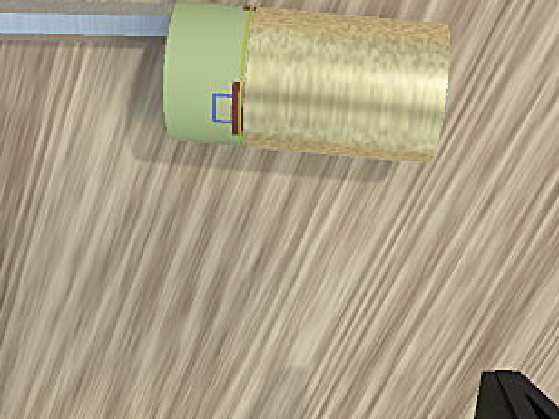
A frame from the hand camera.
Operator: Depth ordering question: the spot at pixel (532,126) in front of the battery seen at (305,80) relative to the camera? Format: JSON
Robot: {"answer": false}
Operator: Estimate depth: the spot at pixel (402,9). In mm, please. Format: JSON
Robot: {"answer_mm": 164}
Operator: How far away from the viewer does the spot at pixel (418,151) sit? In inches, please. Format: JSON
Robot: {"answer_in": 5.9}
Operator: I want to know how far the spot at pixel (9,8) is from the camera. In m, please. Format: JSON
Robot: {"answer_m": 0.165}
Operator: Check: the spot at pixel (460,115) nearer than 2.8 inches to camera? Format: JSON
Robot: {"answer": false}
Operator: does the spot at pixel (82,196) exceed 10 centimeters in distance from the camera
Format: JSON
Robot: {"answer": true}
